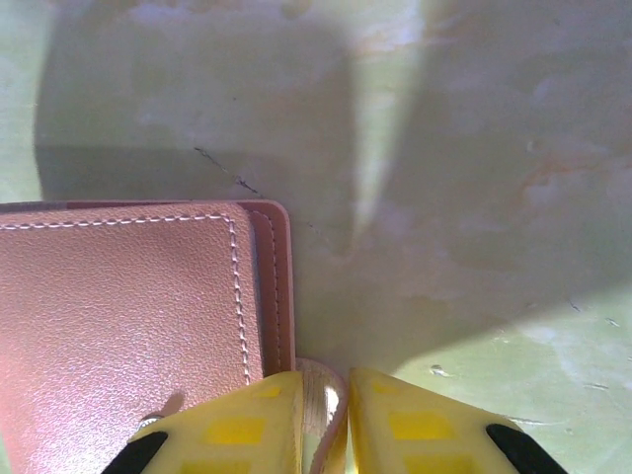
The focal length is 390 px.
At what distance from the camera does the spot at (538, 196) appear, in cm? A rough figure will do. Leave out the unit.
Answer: 8
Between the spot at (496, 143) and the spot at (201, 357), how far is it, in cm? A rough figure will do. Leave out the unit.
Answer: 8
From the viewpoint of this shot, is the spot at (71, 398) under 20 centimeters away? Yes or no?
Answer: Yes.
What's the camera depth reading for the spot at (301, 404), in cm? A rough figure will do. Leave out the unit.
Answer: 9
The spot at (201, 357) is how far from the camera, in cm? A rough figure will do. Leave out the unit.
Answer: 8
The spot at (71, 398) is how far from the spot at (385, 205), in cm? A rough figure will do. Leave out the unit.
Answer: 8
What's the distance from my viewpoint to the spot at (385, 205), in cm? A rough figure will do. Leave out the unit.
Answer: 9
